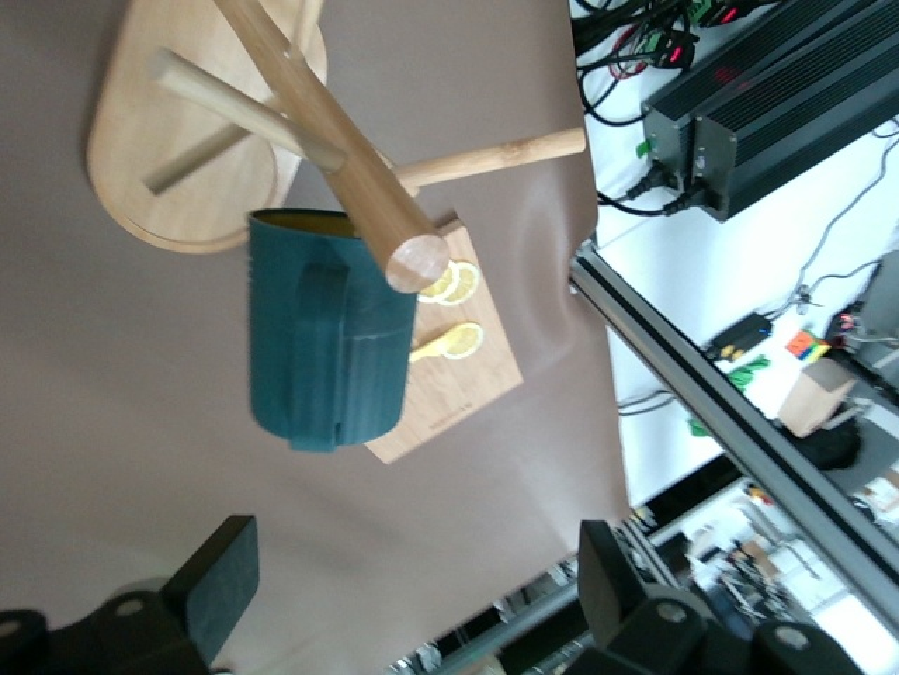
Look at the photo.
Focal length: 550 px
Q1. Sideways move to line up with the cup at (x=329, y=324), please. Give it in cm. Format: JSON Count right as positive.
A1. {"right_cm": -3.5}

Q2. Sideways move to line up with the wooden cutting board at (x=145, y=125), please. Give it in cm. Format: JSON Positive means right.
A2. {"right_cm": -20.1}

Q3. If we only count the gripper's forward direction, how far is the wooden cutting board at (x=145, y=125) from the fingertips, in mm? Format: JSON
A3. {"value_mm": 222}

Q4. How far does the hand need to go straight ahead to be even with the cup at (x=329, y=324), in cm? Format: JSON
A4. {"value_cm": 4.1}

